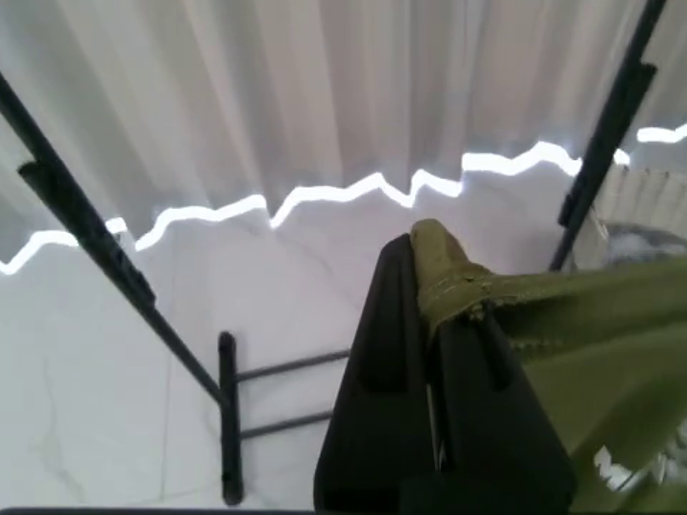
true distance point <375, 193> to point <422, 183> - 16.2 centimetres
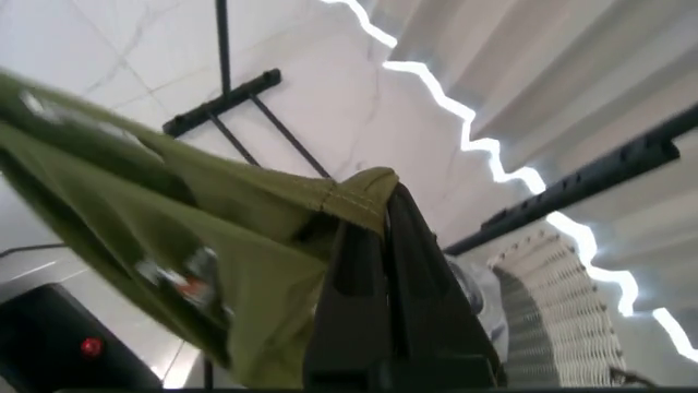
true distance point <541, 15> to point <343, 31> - 67.9 centimetres
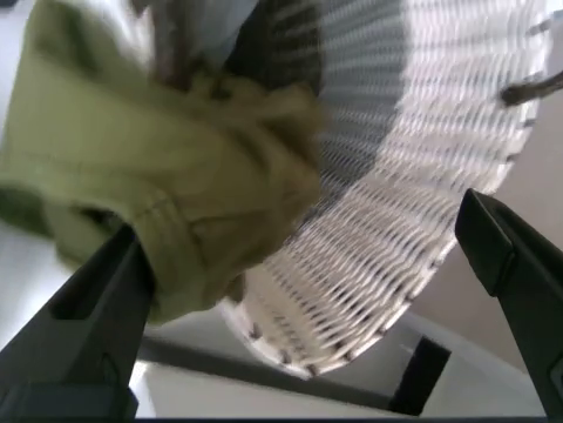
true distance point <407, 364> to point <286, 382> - 41.2 centimetres
